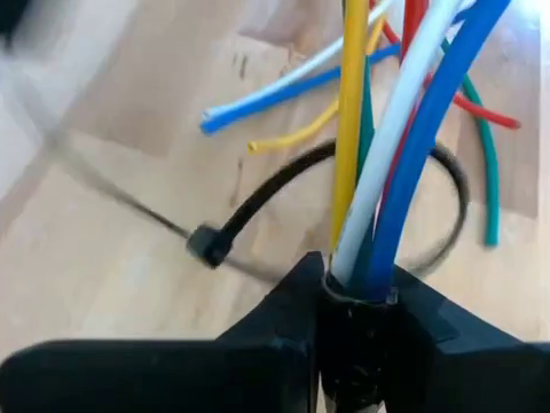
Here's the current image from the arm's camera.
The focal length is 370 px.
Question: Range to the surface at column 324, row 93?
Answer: 200 millimetres

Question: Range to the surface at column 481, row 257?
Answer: 168 millimetres

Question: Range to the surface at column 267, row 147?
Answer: 184 millimetres

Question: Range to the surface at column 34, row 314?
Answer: 147 millimetres

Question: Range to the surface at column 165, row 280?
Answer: 155 millimetres

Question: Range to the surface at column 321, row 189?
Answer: 177 millimetres

